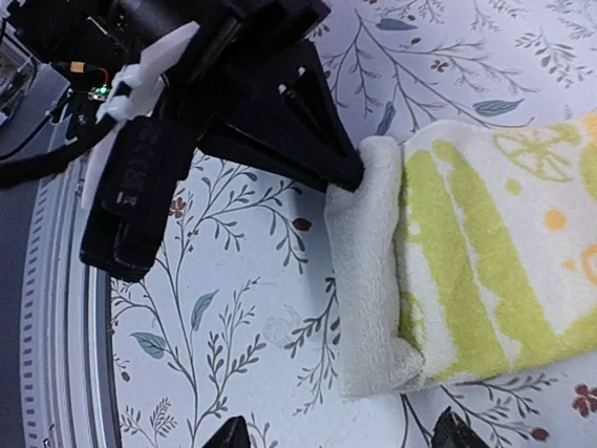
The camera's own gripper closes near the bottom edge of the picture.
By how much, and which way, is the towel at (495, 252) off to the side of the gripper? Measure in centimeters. Right 7.3 cm
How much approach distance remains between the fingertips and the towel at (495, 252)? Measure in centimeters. 7.9 cm
